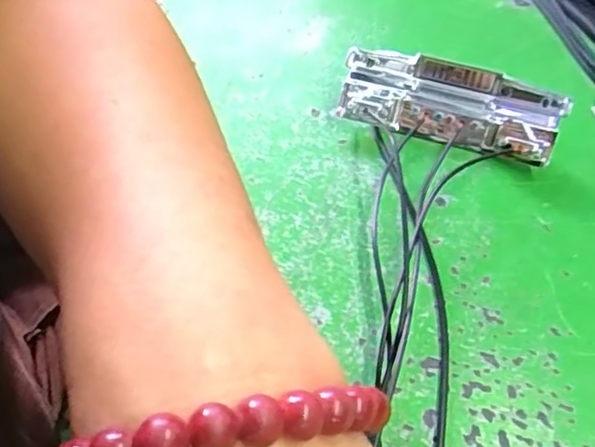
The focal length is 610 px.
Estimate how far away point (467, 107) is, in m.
0.27
